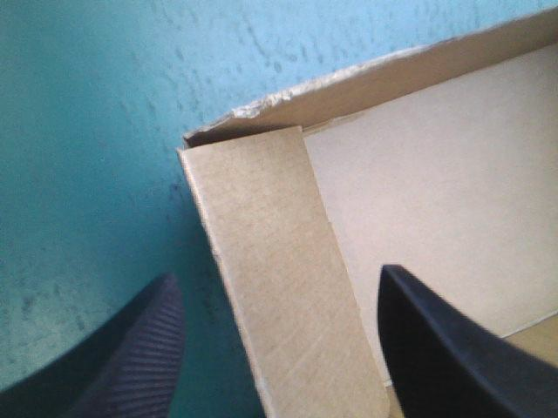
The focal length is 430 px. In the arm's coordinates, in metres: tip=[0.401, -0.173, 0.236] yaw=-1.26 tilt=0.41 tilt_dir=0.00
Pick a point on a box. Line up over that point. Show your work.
Box: pixel (411, 158)
Where the gripper would land: (260, 266)
Error right in the picture ≈ 0.109 m
Error up in the picture ≈ 0.053 m
Picture right, in the arm's axes = (cos(yaw), sin(yaw)) = (cos(-1.26), sin(-1.26)) = (0.306, -0.952)
Picture up, in the arm's axes = (-sin(yaw), cos(yaw)) = (0.952, 0.306)
Move = error right × picture right + error up × picture up = 0.109 × (0.306, -0.952) + 0.053 × (0.952, 0.306) = (0.084, -0.088) m
New position = tip + move = (0.401, -0.173) + (0.084, -0.088) = (0.485, -0.261) m
Distance to move = √(0.084² + (-0.088)²) = 0.122 m
Lined up before moving (within 0.02 m)? 0.122 ≥ 0.02, so no
